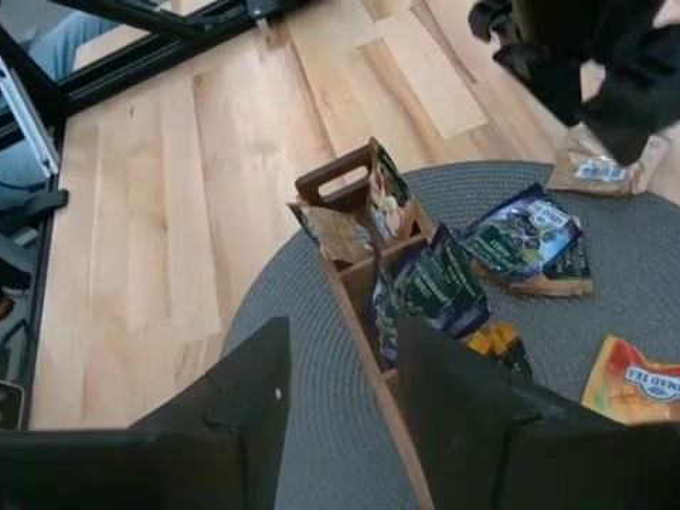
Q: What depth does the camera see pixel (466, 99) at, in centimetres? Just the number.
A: 42.9
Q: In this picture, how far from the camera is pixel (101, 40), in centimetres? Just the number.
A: 68.5
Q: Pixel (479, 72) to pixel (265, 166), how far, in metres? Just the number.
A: 0.221
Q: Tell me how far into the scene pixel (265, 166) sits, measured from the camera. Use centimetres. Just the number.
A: 45.5
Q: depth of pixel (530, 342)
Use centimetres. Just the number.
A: 30.4
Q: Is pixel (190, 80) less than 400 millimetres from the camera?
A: No.
